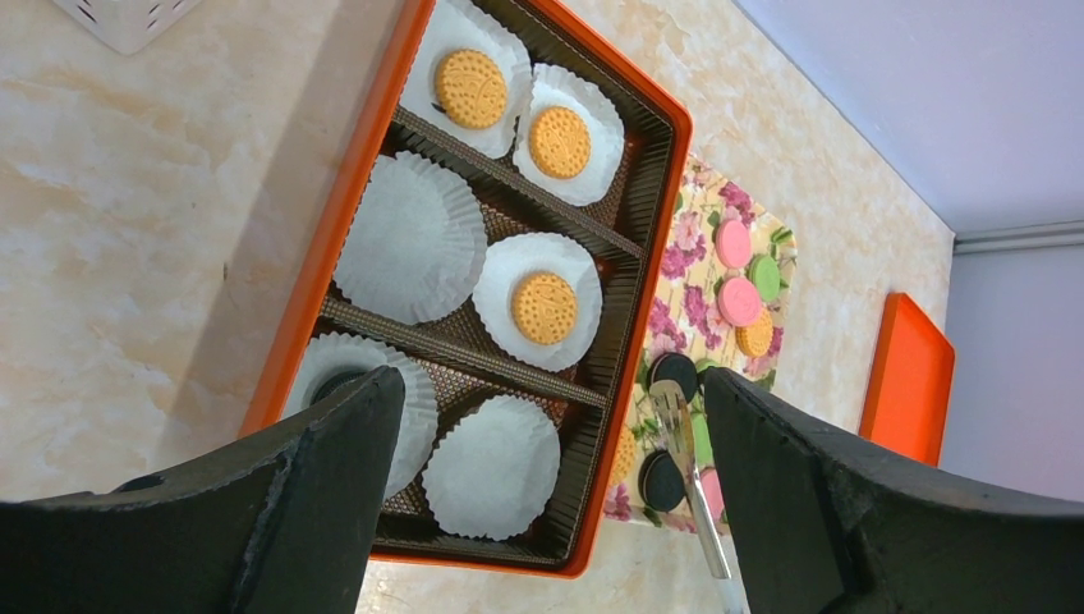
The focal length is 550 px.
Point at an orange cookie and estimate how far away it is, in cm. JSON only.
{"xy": [559, 131], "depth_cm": 37.9}
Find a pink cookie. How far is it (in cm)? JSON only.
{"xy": [731, 237], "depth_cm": 49.7}
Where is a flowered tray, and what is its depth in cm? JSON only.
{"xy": [690, 331], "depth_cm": 46.8}
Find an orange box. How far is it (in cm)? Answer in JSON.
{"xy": [559, 39], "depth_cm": 34.4}
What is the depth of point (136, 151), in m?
0.253
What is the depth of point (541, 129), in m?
0.370
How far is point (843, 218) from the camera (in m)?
0.635
